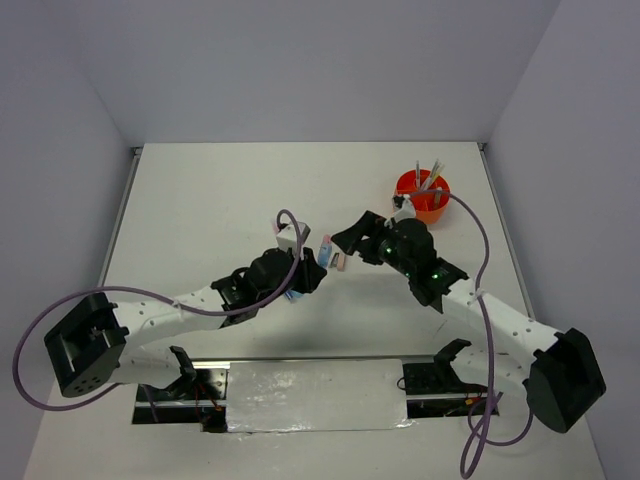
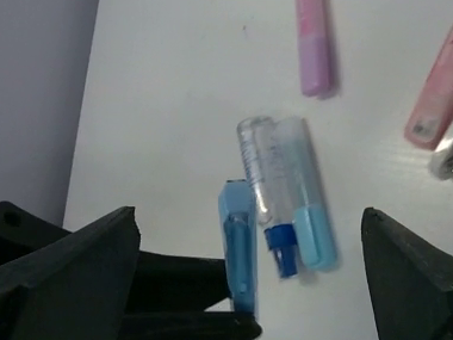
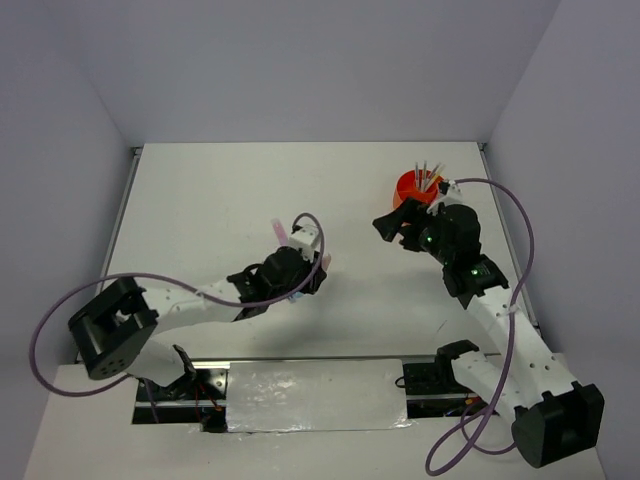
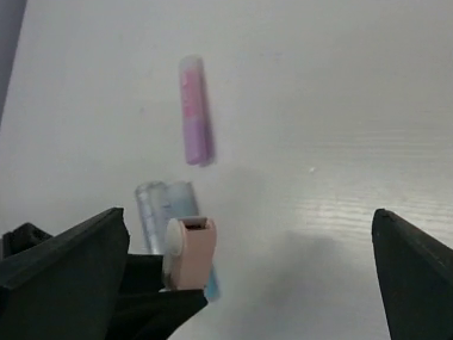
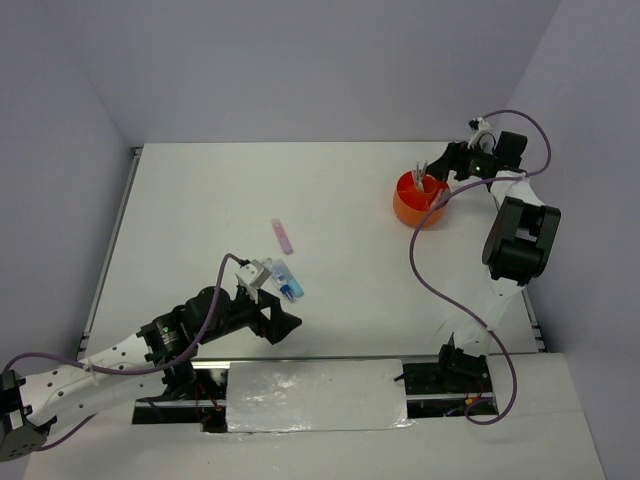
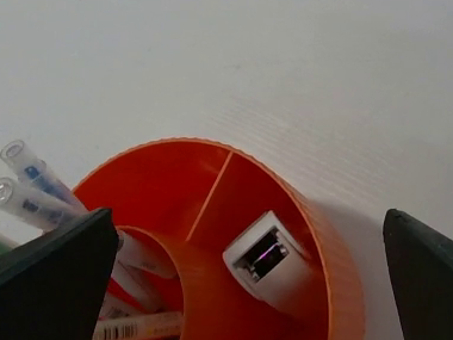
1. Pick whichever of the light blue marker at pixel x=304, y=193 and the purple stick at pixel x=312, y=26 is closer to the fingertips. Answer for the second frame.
the light blue marker
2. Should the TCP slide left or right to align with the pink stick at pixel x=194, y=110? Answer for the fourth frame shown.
left
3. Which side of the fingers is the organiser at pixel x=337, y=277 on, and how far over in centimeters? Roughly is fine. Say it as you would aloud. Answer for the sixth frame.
right: three centimetres
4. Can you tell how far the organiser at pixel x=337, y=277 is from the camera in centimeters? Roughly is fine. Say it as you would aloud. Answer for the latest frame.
eighteen centimetres
